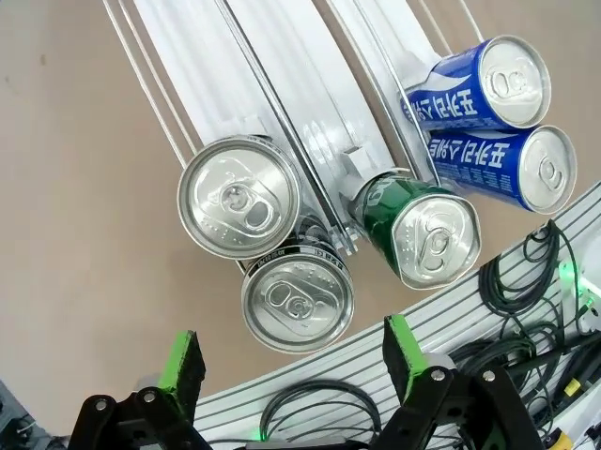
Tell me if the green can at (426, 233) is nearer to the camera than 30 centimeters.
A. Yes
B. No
A
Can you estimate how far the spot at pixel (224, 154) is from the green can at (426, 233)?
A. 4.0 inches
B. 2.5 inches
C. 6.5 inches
A
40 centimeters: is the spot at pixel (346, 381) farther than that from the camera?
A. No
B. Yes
B
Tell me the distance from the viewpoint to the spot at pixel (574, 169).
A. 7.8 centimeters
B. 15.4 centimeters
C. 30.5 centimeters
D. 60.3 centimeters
B
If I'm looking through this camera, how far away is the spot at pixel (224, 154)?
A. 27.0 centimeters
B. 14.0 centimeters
B
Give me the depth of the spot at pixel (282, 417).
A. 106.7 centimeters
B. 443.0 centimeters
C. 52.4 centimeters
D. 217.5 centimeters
C
